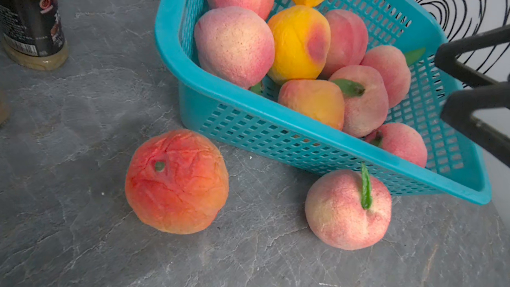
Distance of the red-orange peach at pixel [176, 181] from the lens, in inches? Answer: ~6.8 in.
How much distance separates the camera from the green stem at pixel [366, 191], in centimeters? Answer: ~24.8 cm.
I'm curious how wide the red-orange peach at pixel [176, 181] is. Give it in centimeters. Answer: ~6.9 cm.
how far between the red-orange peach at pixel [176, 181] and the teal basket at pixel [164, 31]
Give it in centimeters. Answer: ~8.2 cm.
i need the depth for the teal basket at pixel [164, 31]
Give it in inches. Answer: ~6.1 in.
